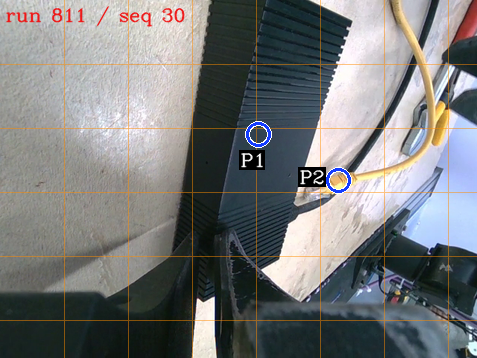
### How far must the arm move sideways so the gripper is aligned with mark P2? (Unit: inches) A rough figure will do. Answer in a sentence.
The off-center distance of mark P2 from the gripper centerline is 4 in right.

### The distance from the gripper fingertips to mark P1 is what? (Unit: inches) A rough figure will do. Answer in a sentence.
The distance from the fingertips to mark P1 is 2 in.

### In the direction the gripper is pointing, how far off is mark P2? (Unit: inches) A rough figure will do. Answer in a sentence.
To be level with mark P2, the gripper must still advance 4 in.

